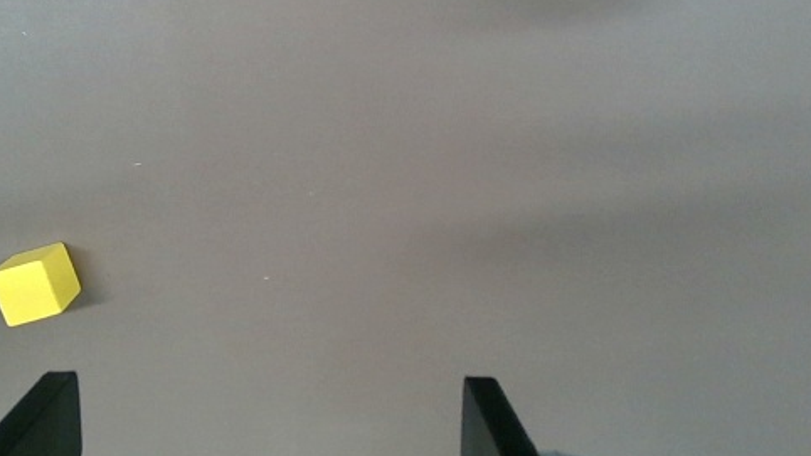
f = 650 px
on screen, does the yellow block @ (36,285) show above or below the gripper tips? Above
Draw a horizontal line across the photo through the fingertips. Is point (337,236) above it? Yes
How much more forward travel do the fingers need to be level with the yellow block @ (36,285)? 36.5 centimeters
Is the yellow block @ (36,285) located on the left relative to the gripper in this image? Yes
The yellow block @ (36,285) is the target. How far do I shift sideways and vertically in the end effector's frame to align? 22.0 centimeters to the left, 9.0 centimeters down
